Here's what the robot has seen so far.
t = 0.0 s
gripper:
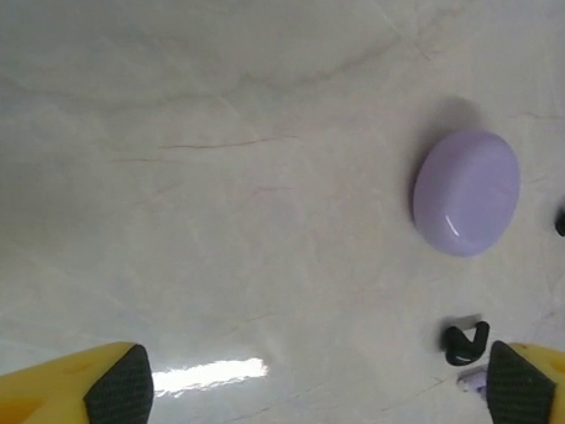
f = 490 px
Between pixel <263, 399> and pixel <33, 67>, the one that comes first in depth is pixel <33, 67>.
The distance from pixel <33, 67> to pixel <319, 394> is 13.9 cm.
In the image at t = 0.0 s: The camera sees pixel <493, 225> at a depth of 18.2 cm.
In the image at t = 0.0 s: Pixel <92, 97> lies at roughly 11.5 cm from the camera.
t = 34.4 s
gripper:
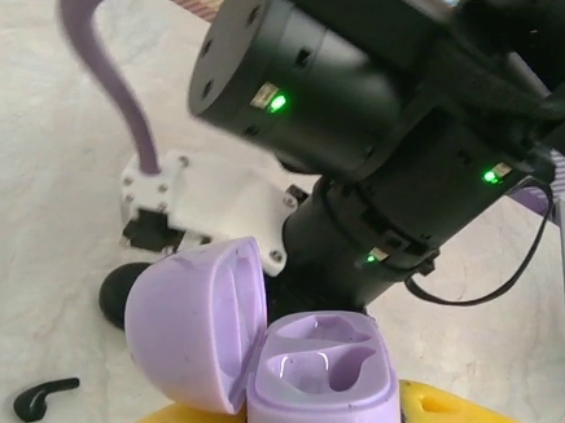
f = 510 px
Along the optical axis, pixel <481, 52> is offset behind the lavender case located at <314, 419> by 8.8 cm.
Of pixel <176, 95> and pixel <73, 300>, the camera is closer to pixel <73, 300>.
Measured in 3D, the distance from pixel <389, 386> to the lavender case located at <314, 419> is 1.1 cm.
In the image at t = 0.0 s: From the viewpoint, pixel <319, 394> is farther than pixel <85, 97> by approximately 6.6 cm.
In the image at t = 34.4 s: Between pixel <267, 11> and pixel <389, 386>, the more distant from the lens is pixel <267, 11>.
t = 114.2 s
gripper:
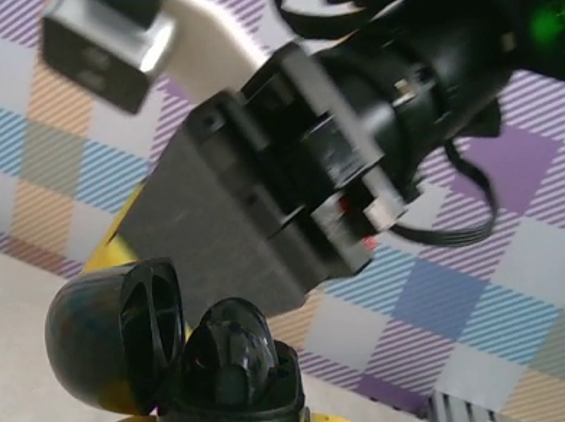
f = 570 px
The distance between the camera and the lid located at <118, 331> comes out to 6.9 cm.
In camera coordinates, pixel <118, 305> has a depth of 7.0 cm.
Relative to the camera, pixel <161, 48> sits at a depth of 18.5 cm.
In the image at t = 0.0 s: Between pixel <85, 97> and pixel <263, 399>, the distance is 11.1 cm.
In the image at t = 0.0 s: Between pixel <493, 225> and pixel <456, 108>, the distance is 4.8 cm.
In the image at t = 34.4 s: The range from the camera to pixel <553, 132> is 14.9 cm.
